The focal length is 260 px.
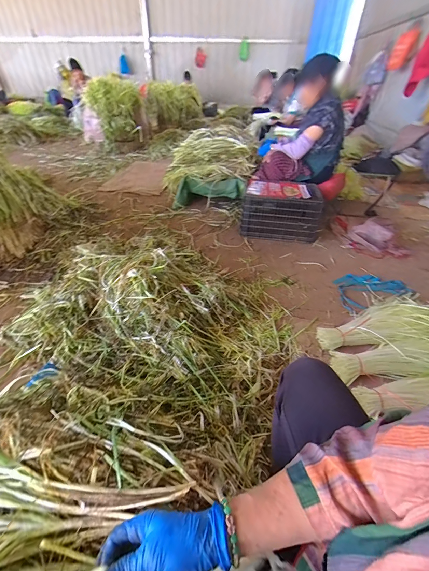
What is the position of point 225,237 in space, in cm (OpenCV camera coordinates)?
(7.4, -30.7, 168.1)

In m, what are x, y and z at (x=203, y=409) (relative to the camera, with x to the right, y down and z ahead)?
(-0.029, 0.340, 0.714)

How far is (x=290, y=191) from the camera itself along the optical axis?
162.8 cm

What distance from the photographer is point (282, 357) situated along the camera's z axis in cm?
97.5

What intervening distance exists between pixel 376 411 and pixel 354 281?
0.765 meters

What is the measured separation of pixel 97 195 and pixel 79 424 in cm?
196.6

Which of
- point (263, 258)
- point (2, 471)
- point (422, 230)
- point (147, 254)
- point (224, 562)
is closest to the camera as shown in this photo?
point (224, 562)

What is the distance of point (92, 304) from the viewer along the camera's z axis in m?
1.004

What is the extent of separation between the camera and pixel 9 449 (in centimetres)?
43.4

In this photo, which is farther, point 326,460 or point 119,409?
point 119,409

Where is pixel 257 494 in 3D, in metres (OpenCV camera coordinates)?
(0.050, 0.244, 0.304)

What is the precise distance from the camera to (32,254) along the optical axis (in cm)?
138.5

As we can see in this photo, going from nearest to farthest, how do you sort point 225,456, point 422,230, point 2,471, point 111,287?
1. point 2,471
2. point 225,456
3. point 111,287
4. point 422,230

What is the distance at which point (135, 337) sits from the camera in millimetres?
952

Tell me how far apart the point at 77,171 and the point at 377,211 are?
2.657 meters

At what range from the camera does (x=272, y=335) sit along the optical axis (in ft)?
3.441

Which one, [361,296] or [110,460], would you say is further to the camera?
[361,296]

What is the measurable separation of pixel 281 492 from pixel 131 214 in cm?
183.1

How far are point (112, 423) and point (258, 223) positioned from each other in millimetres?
1373

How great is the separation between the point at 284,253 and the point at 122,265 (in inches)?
36.62

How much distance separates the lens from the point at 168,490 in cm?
41.0

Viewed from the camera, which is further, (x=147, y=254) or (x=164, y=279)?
(x=147, y=254)

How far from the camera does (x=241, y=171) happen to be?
187.5cm
